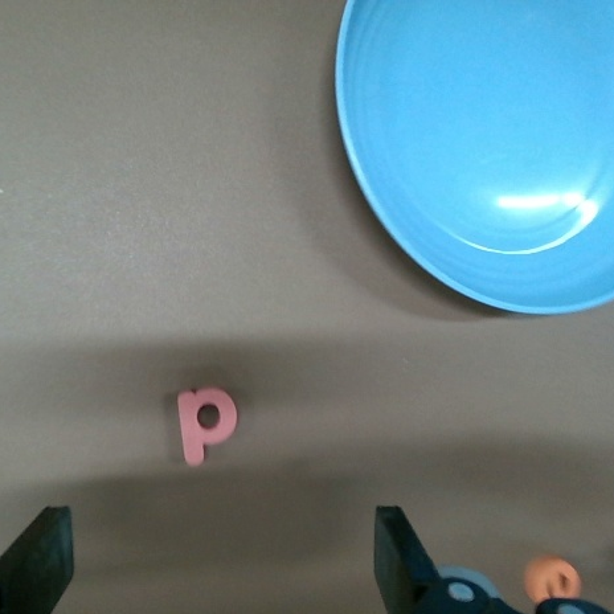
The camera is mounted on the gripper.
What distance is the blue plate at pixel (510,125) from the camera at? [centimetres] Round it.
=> 25 cm.
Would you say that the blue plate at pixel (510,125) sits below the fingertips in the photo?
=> No.
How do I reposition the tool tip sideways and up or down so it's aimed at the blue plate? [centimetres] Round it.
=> 13 cm right; 15 cm up.
